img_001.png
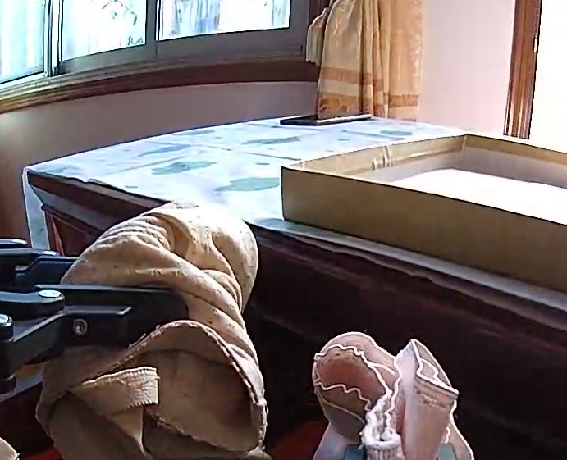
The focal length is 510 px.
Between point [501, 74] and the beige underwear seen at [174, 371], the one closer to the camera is the beige underwear seen at [174, 371].
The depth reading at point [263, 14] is 1.470 m.
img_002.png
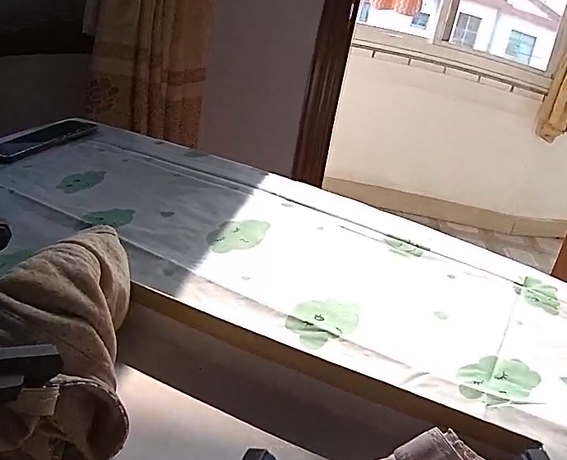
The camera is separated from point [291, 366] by 0.247 m.
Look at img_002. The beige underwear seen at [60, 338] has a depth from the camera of 0.185 m.
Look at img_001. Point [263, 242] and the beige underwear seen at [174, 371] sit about 0.104 m from each other.
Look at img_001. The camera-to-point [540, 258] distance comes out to 0.177 m.
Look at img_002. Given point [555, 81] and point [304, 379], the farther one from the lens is point [555, 81].
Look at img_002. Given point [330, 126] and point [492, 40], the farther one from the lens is point [492, 40].
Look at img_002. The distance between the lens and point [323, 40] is 1.019 m.
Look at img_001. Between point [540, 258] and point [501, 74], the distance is 1.123 m.
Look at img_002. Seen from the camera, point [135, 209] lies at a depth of 0.436 m.
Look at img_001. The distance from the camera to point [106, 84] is 1.576 m.
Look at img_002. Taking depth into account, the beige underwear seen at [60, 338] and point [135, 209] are 0.261 m apart.
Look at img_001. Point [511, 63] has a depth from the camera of 1.117 m.
